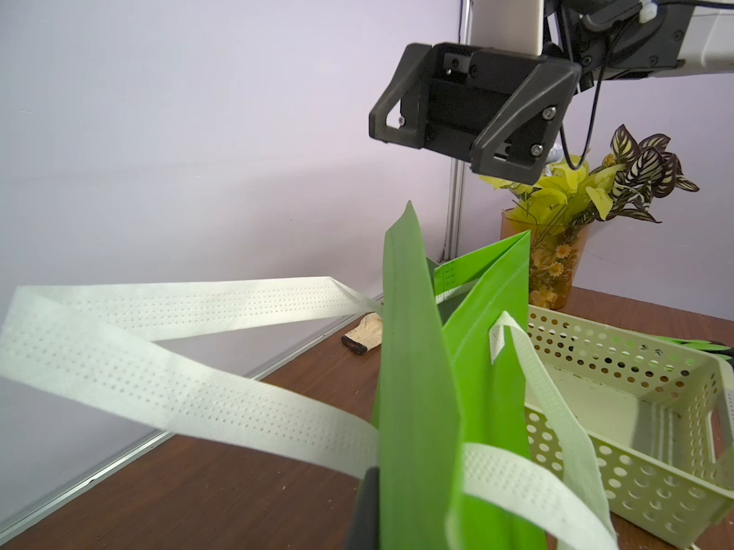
Estimate the left/right move needed to align the gripper with the white dotted strap handle located at [75, 346].
8.8 cm left
Ignoring left-right and up-down, how far ahead of the fingers along the tool axis is the white dotted strap handle located at [75, 346]?
~1.2 cm
Up or down relative to the camera picture to get the arm pointing at the white dotted strap handle located at [75, 346]?
up
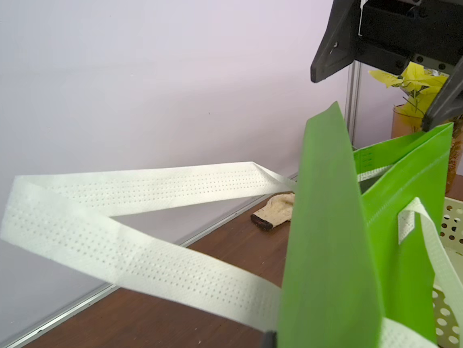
Estimate the left/right move needed to align the gripper with the white dotted strap handle located at [174, 274].
3.9 cm left
Ignoring left-right and up-down, how far ahead of the fingers along the tool axis is the white dotted strap handle located at [174, 274]?
~1.9 cm
